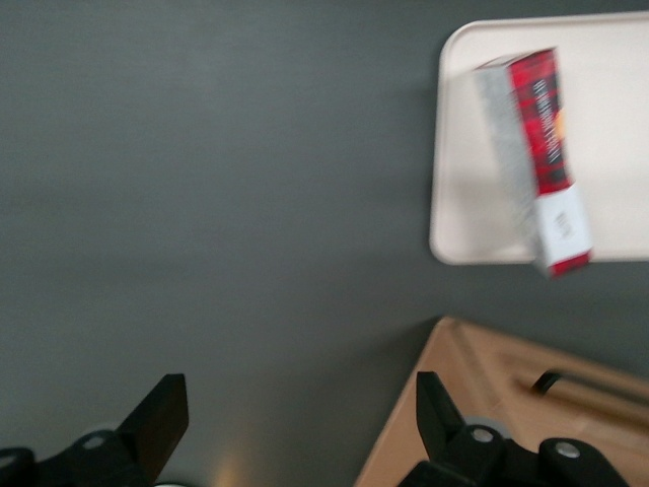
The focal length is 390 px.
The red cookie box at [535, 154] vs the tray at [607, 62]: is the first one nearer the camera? Yes.
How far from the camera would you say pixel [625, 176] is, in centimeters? About 44.7 cm.
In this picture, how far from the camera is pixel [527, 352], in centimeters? About 51.0 cm.
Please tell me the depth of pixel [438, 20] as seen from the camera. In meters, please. About 0.399 m.
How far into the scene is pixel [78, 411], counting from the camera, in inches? About 23.9 in.
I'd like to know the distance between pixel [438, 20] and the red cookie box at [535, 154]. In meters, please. About 0.176 m.
